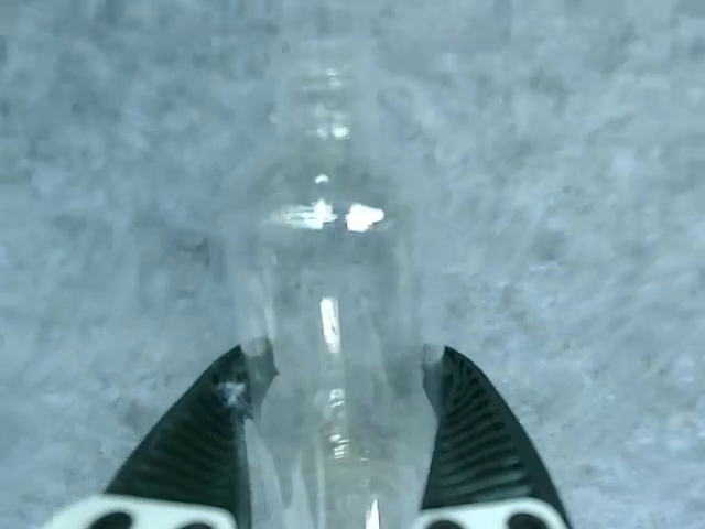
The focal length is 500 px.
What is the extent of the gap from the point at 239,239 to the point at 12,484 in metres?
0.116

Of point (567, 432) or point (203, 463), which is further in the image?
point (567, 432)

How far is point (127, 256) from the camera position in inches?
4.69

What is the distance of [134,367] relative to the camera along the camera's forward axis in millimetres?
133

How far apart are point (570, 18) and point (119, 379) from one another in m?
0.137

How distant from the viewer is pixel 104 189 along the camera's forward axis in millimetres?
112

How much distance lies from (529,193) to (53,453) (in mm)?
152

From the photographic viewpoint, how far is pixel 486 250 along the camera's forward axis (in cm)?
11.4

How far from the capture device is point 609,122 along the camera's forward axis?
0.102 m

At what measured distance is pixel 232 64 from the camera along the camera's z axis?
0.328 ft

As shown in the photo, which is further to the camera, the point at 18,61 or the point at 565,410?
the point at 565,410

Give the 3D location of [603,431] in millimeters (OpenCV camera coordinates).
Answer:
(64, 45, 135)

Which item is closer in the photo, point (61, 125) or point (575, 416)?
point (61, 125)

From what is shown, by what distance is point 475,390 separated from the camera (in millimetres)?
103

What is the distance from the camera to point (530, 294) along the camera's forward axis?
0.119 metres

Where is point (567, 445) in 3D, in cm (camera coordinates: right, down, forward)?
(5.6, 5.0, 13.7)

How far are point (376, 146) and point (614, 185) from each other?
0.169 feet

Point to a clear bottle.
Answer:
(331,254)
